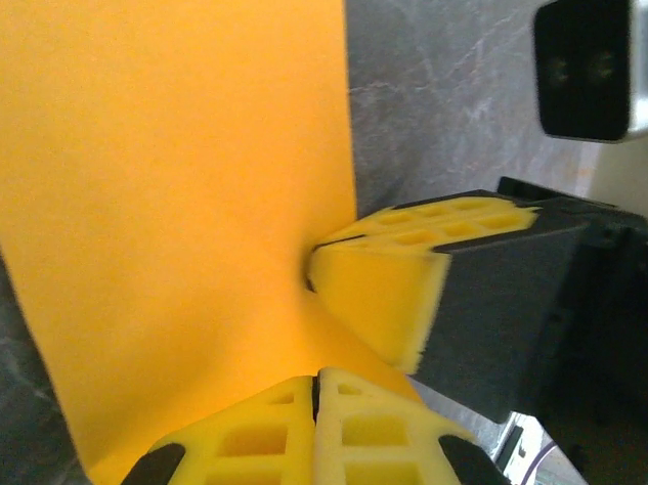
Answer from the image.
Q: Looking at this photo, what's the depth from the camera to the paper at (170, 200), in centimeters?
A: I'd estimate 8.4 centimeters.
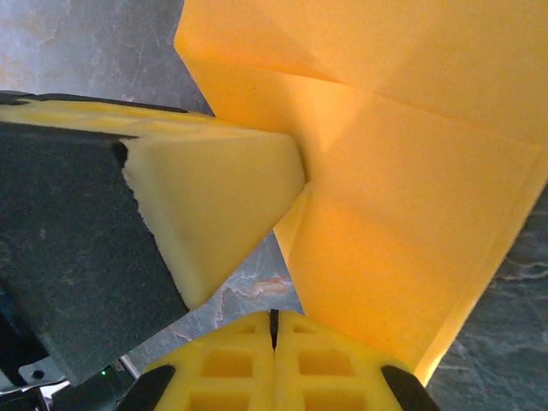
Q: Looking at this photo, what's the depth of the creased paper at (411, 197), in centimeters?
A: I'd estimate 6.3 centimeters.
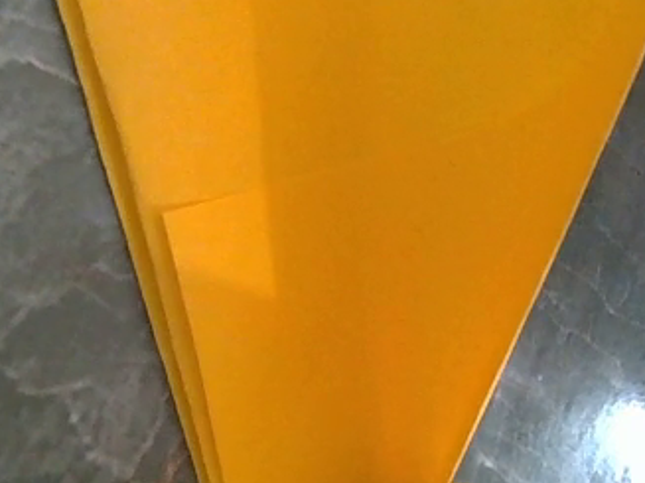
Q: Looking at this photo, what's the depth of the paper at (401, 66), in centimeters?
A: I'd estimate 10.0 centimeters.
